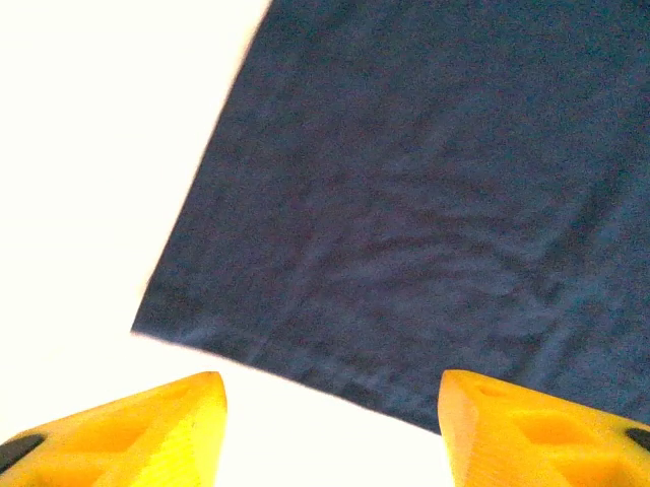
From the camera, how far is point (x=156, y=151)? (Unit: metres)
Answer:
0.200 m
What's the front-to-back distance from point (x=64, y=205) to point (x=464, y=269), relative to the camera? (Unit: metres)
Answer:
0.035 m
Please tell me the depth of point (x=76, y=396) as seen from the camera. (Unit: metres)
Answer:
0.199 m
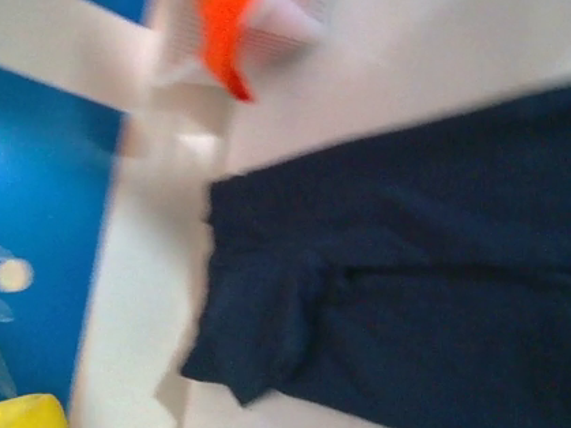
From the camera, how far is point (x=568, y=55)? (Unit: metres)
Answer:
0.362 m
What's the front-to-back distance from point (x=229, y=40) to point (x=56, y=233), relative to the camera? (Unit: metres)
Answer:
0.088 m
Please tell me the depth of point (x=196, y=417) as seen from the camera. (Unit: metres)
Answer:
0.635 m
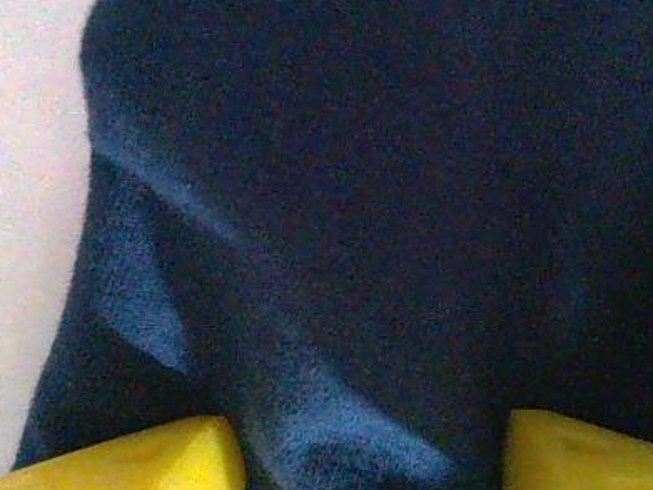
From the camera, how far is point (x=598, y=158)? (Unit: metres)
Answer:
0.078 m
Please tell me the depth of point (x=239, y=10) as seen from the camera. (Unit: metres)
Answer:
0.073 m
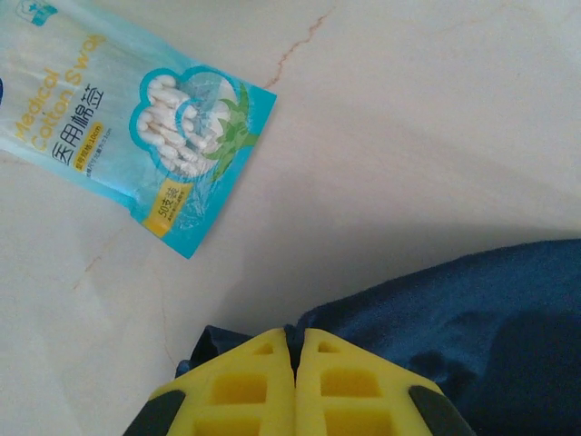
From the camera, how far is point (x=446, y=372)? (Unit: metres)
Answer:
0.182 m
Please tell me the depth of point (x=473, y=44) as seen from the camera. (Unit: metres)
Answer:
0.189 m
